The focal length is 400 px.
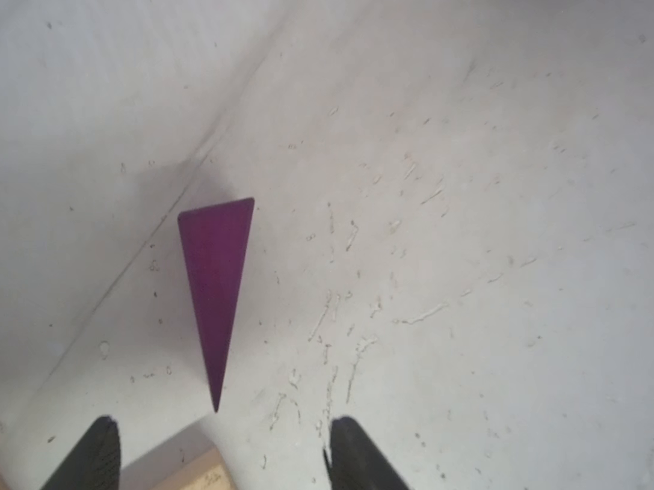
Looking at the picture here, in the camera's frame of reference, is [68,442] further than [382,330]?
No

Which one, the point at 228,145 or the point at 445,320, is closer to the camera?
the point at 228,145

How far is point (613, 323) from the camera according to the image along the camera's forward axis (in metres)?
0.209

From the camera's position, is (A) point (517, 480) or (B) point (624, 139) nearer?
(A) point (517, 480)

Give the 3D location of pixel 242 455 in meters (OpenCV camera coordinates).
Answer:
(-0.032, 0.072, 0.151)

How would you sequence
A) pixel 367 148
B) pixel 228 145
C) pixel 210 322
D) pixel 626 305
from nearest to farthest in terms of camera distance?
pixel 210 322
pixel 228 145
pixel 367 148
pixel 626 305

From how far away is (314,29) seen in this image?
0.575 feet

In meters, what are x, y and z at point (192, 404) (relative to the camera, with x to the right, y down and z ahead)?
(-0.050, 0.055, 0.146)

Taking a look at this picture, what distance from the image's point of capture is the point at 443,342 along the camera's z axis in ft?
0.597

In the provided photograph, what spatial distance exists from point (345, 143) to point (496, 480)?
13.7cm

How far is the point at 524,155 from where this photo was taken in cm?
20.3

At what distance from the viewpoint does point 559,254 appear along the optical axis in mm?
204

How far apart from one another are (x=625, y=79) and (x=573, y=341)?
0.120 metres

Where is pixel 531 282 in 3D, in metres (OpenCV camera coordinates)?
(0.082, 0.014, 0.198)

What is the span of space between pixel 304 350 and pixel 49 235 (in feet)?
0.346

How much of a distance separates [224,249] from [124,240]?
1.84 inches

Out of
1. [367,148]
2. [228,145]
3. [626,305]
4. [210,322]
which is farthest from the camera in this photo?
[626,305]

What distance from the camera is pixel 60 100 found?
5.40 inches

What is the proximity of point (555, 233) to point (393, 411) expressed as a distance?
102 mm

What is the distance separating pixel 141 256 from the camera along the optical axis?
0.144 m

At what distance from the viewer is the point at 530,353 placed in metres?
0.194

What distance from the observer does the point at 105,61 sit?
14.4 cm

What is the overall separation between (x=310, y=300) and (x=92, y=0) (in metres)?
0.146
